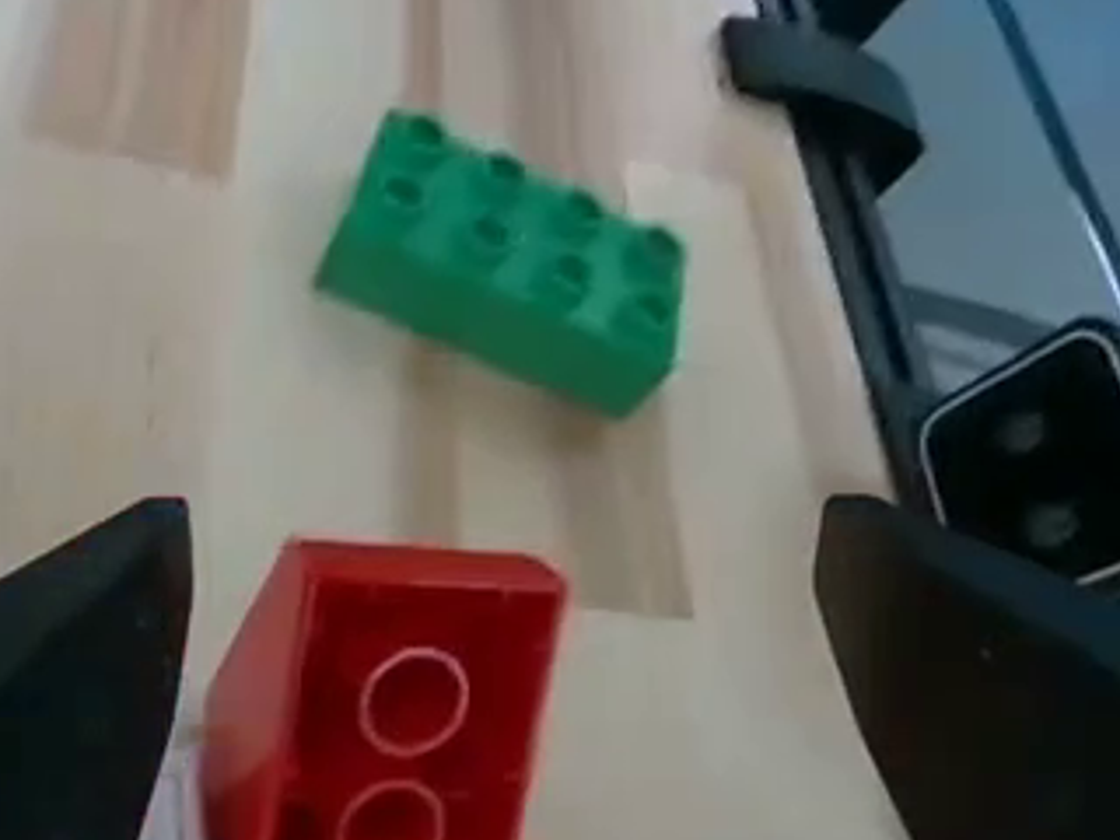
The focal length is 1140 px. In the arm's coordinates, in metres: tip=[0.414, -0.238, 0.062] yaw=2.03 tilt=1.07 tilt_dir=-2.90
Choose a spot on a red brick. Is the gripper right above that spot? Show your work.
Red brick: at (383, 757)
Going straight down, the gripper lands at: (439, 641)
Error right in the image ≈ -0.002 m
Error up in the image ≈ -0.009 m
Image right, in the arm's axes = (cos(yaw), sin(yaw)) = (cos(2.03), sin(2.03)) = (-0.443, 0.896)
Image up, in the arm's axes = (-sin(yaw), cos(yaw)) = (-0.896, -0.443)
Move = error right * image right + error up * image up = -0.002 * (-0.443, 0.896) + (-0.009) * (-0.896, -0.443) = (0.009, 0.002) m
New position = tip + move = (0.414, -0.238) + (0.009, 0.002) = (0.423, -0.236) m
Distance to move = sqrt(0.009^2 + 0.002^2) = 0.009 m
Lined up (within 0.02 m)? 0.009 < 0.02, so yes
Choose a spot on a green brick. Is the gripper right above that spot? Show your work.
Green brick: at (498, 295)
Going straight down, the gripper lands at: (439, 641)
Error right in the image ≈ 0.022 m
Error up in the image ≈ 0.078 m
Image right, in the arm's axes = (cos(yaw), sin(yaw)) = (cos(2.03), sin(2.03)) = (-0.443, 0.896)
Image up, in the arm's axes = (-sin(yaw), cos(yaw)) = (-0.896, -0.443)
Move = error right * image right + error up * image up = 0.022 * (-0.443, 0.896) + 0.078 * (-0.896, -0.443) = (-0.080, -0.015) m
New position = tip + move = (0.414, -0.238) + (-0.080, -0.015) = (0.334, -0.253) m
Distance to move = sqrt((-0.080)^2 + (-0.015)^2) = 0.081 m
Lined up (within 0.02 m)? 0.081 >= 0.02, so no
